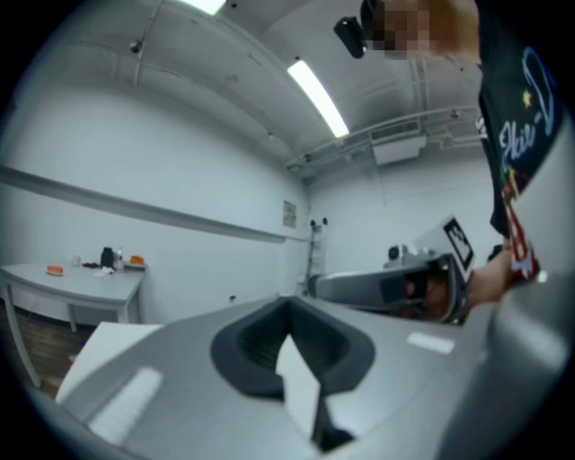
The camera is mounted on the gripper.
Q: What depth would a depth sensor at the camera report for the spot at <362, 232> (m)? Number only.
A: 2.53
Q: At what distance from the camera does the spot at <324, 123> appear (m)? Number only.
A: 2.01
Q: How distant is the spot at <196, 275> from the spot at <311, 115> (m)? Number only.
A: 2.97
